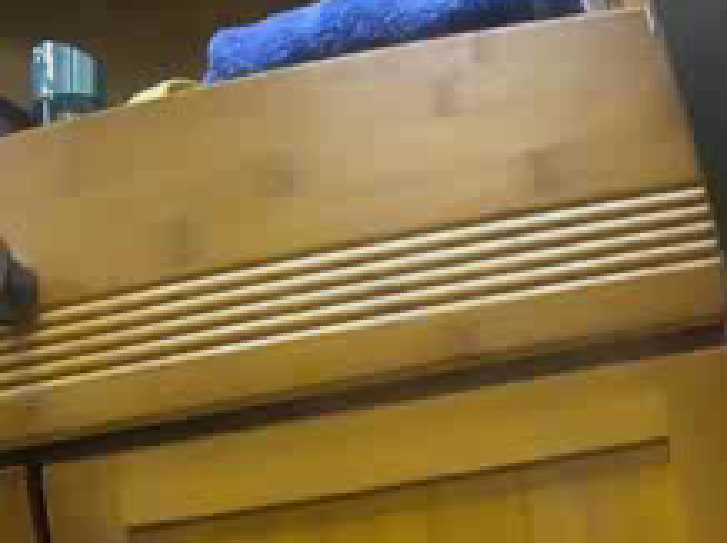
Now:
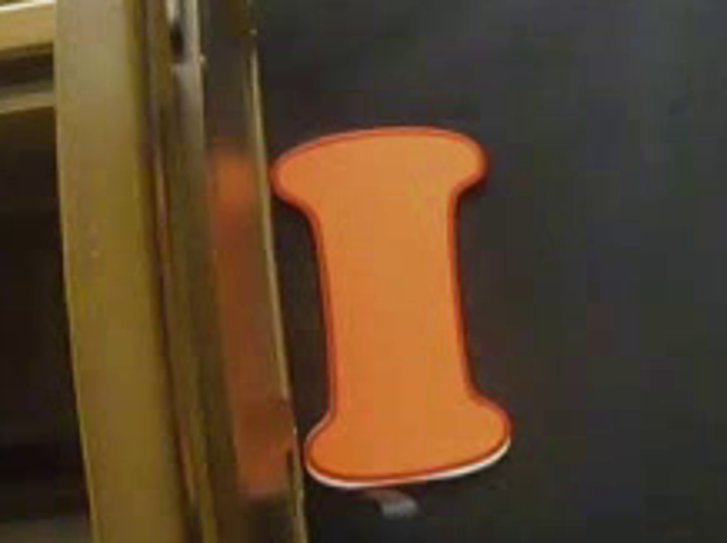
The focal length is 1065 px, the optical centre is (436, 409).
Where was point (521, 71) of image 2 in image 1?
out of view
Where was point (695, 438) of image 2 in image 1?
out of view
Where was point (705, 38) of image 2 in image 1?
out of view
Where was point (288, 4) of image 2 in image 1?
hidden
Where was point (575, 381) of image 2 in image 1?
out of view
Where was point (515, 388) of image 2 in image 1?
out of view
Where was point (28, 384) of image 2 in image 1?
out of view
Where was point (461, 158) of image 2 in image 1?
out of view
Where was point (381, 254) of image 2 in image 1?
out of view
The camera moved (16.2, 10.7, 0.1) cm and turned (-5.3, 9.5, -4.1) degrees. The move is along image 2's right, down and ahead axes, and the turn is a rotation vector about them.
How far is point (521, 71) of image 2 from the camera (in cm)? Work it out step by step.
Same point in image 1: out of view, so can't triangulate
Depth ≈ 91.2 cm
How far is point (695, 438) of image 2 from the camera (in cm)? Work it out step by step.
Same point in image 1: out of view, so can't triangulate
Depth ≈ 92.5 cm
